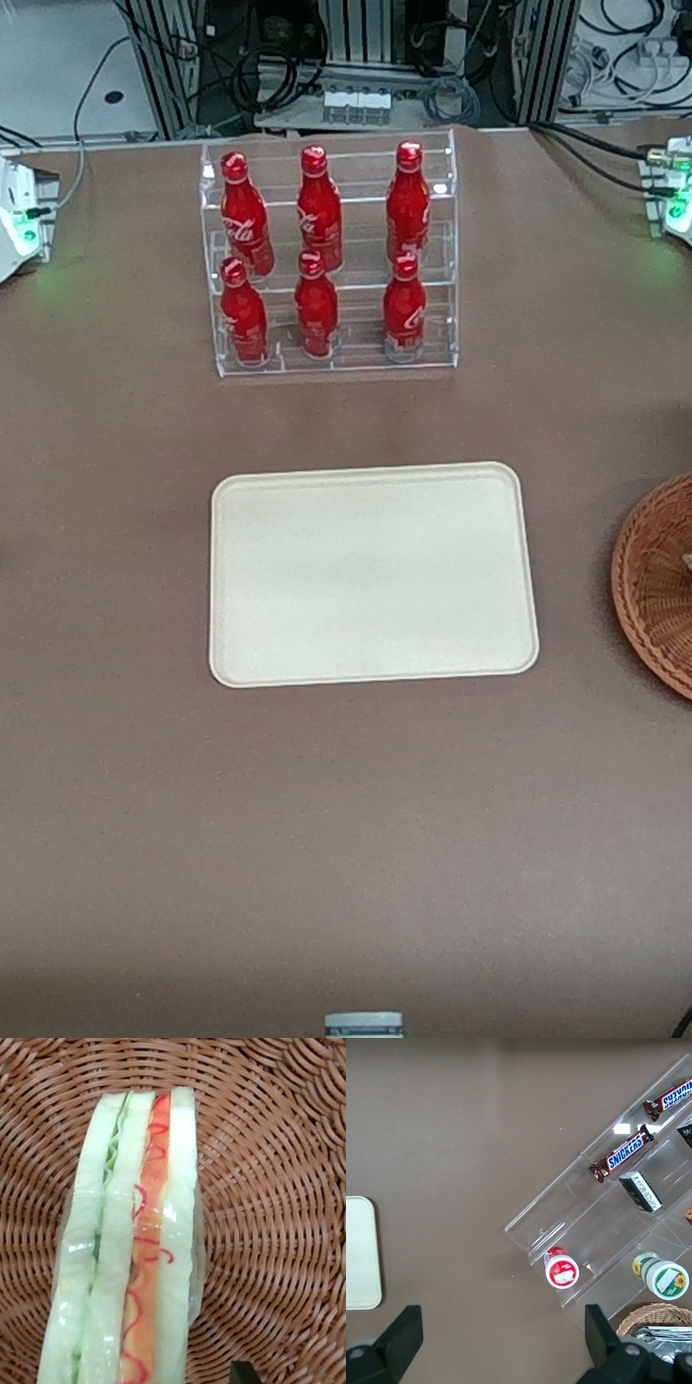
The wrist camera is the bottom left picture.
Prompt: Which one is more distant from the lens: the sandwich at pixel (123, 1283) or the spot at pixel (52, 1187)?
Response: spot at pixel (52, 1187)

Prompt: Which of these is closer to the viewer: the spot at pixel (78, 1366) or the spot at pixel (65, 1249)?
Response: spot at pixel (78, 1366)

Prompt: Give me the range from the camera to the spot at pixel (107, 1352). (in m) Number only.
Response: 0.130

